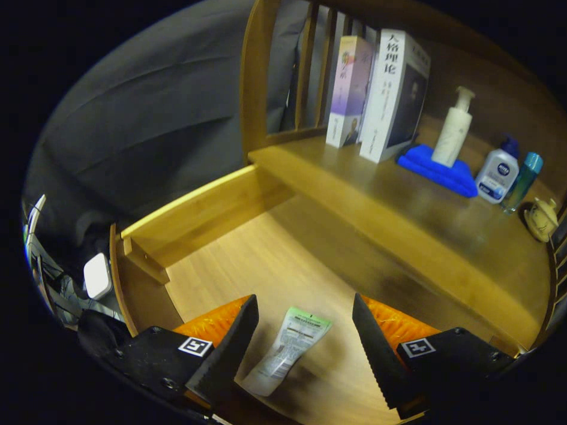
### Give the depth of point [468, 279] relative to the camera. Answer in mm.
100 mm.

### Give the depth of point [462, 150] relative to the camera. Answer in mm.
253 mm.

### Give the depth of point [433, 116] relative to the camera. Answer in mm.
265 mm.

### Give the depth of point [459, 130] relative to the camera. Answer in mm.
181 mm.

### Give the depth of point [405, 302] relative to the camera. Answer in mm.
190 mm.

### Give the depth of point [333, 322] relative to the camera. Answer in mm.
187 mm.

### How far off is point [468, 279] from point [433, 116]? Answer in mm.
369 mm.

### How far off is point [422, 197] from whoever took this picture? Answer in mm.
187 mm.

